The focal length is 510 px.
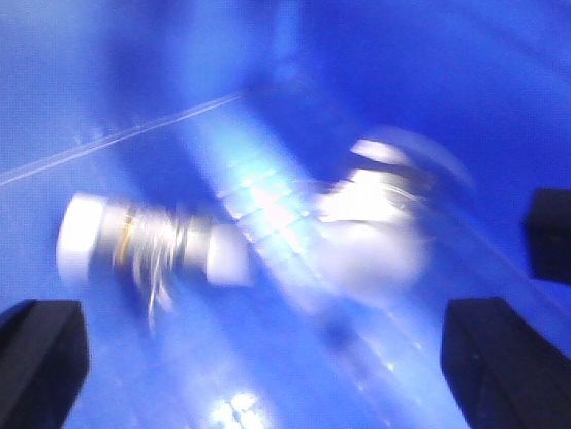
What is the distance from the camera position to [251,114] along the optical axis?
409 millimetres

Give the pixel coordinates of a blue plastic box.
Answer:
[437, 84]

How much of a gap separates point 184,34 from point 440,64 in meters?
0.166

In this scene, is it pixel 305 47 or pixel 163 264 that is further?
pixel 305 47

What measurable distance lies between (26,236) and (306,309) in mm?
177

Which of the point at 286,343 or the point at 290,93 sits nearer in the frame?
the point at 286,343

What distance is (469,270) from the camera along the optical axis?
1.040 ft

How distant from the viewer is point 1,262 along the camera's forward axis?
30.3cm

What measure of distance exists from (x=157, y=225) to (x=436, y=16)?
0.677 feet

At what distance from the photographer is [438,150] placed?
1.116 feet

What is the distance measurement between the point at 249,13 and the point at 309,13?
44 millimetres

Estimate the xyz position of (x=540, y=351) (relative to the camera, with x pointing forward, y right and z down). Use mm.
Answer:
(86, 41, 22)

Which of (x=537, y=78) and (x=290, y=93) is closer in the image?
(x=537, y=78)

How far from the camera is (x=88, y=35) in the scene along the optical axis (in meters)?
0.293

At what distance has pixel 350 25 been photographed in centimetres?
34.8

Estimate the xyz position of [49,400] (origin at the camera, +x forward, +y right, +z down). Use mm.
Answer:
(90, -41, 32)

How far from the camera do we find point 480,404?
87 mm

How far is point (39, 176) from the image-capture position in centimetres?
33.3
